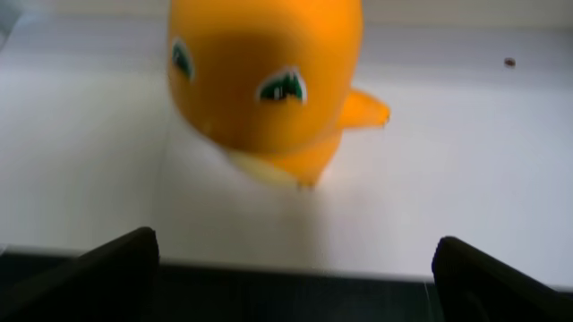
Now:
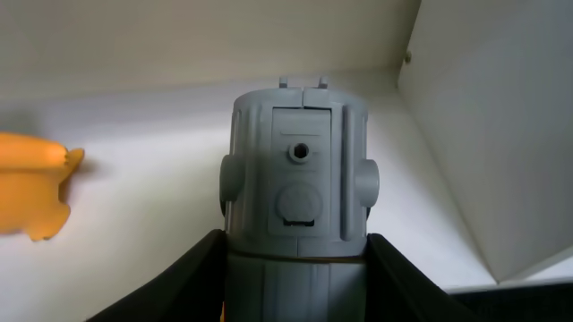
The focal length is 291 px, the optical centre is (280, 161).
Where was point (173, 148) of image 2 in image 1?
[407, 97]
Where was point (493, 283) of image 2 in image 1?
out of view
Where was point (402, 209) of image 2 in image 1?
out of view
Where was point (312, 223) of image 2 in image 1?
out of view
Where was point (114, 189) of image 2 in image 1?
[358, 135]
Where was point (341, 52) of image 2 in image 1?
out of view
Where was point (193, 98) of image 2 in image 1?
[412, 36]
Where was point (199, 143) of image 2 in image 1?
[434, 95]
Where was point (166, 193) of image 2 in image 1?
[416, 149]
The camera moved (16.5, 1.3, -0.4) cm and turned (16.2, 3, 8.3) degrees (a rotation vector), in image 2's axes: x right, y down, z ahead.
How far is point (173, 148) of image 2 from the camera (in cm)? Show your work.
Match in image 1: (407, 97)
Lens distortion: small
Corrected for the turn = (407, 97) rotated by (-16.2, -3, -8.3) degrees = (382, 165)
Shift in x = 382 - 173 = 209 px
Pixels from centre = 382 - 280 = 102 px
Depth = (focal length × move right - pixels from centre × move ahead) / shift = (291 × 16.5 - 102 × (-0.4)) / 209 = (4801.5 - (-40.8)) / 209 = 4842.3 / 209 = 23.2 cm
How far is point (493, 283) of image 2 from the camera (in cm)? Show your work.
Match in image 1: out of view, so can't triangulate
Depth ≈ 15.6 cm
